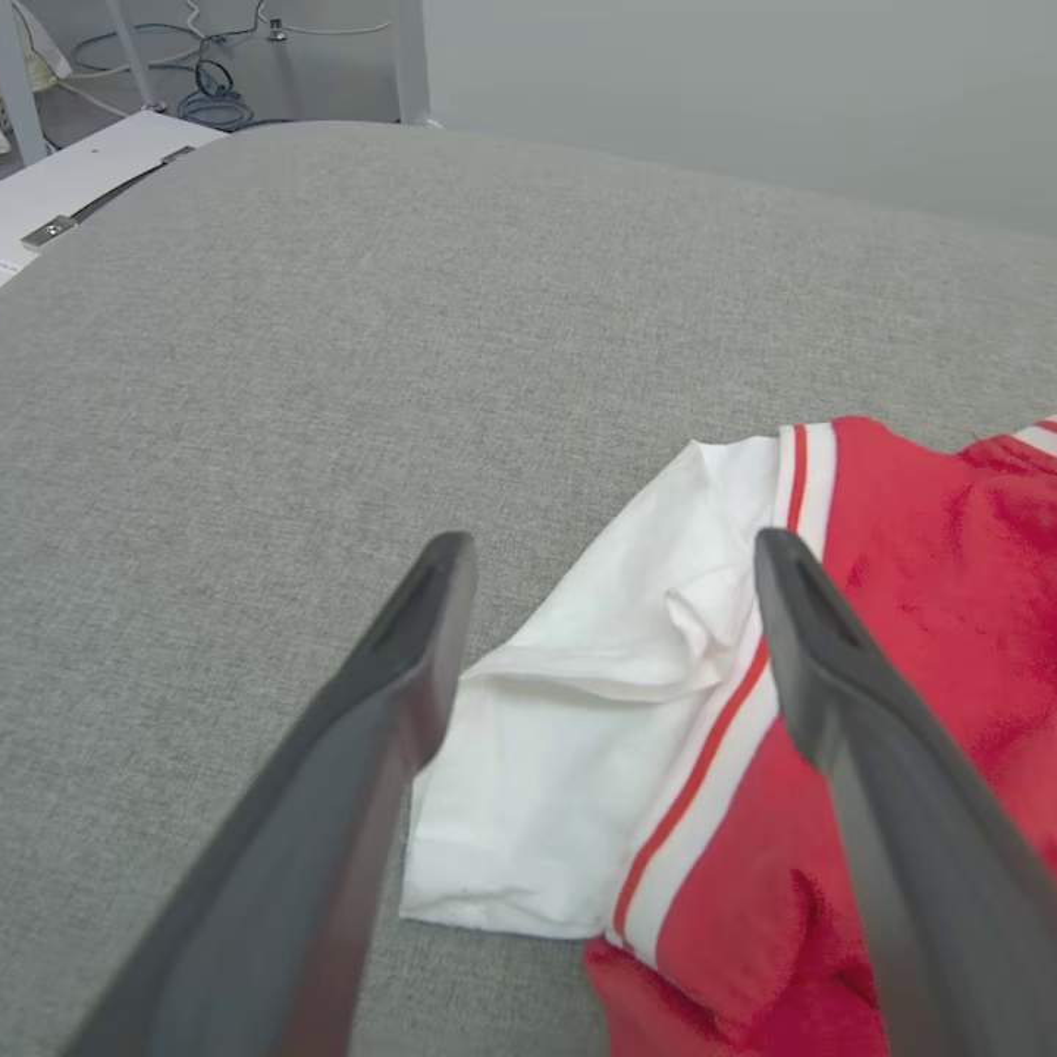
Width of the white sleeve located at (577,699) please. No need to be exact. 0.05 meters
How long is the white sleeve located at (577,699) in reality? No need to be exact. 0.14 meters
